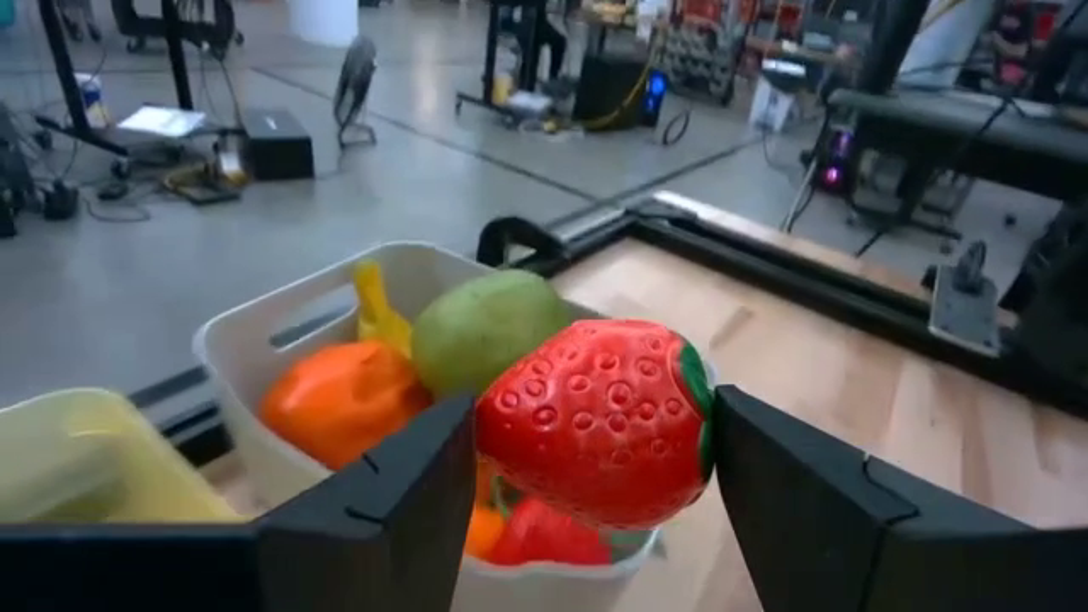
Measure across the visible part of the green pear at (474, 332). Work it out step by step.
Physical size ≈ 6.8 cm
Opposite edges: (420, 376), (543, 279)
Size in pixels = sqrt((543 - 420)^2 + (376 - 279)^2) = 157 px
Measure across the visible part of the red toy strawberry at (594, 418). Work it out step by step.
Physical size ≈ 3.6 cm
Opposite edges: (594, 320), (594, 524)
Size in pixels = 524 - 320 = 204 px
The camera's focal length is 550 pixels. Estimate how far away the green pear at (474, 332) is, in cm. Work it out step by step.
Depth = focal length * physical size / size in pixels = 550 * 6.8 / 157 = 23.8 cm
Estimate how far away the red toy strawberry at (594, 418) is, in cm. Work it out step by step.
Depth = focal length * physical size / size in pixels = 550 * 3.6 / 204 = 9.7 cm
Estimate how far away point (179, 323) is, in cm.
171.6
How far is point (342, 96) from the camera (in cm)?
343.2
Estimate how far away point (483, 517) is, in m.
0.197
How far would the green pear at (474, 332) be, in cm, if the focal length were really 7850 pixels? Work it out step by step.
Depth = focal length * physical size / size in pixels = 7850 * 6.8 / 157 = 340.0 cm
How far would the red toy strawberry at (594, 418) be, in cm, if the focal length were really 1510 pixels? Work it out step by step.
Depth = focal length * physical size / size in pixels = 1510 * 3.6 / 204 = 26.6 cm
